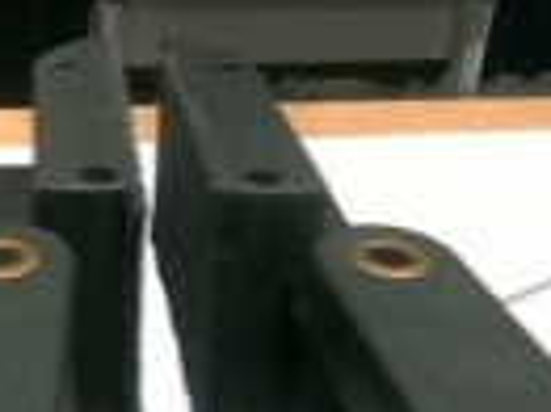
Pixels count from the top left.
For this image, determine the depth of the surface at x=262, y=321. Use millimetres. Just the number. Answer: 89
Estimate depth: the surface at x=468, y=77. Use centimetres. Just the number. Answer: 199.7
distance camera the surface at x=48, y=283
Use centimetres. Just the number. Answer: 7.1
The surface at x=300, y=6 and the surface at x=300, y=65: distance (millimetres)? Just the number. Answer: 186
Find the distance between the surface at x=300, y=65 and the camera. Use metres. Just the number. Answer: 2.025
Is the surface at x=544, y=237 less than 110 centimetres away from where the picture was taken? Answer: Yes
